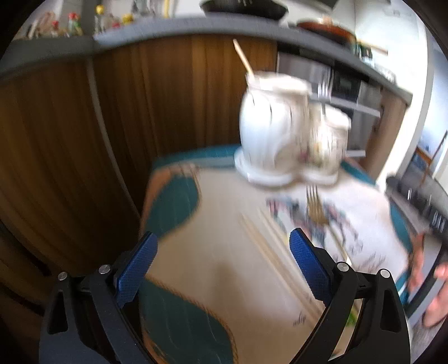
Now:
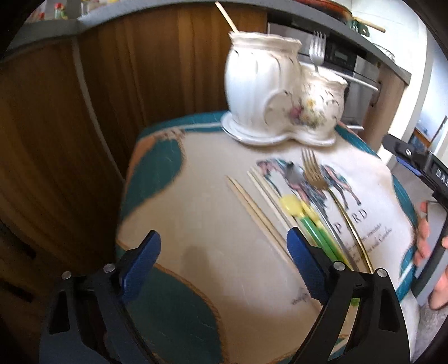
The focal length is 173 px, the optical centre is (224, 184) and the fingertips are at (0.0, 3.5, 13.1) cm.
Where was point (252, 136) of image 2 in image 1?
[262, 177]
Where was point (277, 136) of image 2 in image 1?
[284, 175]
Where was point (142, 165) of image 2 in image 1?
[160, 201]
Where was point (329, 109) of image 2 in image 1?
[334, 150]
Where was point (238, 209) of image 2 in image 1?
[249, 245]
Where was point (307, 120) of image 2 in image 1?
[313, 161]
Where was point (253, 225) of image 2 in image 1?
[262, 259]
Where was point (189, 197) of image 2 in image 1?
[205, 234]
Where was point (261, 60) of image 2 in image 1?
[276, 110]
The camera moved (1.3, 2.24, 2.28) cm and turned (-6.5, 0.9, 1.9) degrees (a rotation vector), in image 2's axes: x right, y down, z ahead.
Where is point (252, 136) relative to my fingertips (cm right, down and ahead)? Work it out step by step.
Same point in image 1: (262, 177)
Lens distortion: too large to triangulate
Depth ≈ 21.5 cm
Right of the camera ≈ 3.6 cm
Down from the camera ≈ -6.3 cm
From the fingertips = (right, down, depth) − fingertips = (3.6, -6.3, 21.5) − (0.0, 3.5, 13.1) = (3.6, -9.8, 8.4) cm
Between the fingers? no
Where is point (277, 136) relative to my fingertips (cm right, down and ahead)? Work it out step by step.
Same point in image 1: (284, 175)
Lens distortion: too large to triangulate
Depth ≈ 21.8 cm
Right of the camera ≈ 7.1 cm
Down from the camera ≈ -6.5 cm
From the fingertips = (right, down, depth) − fingertips = (7.1, -6.5, 21.8) − (0.0, 3.5, 13.1) = (7.1, -10.0, 8.7) cm
Between the fingers? no
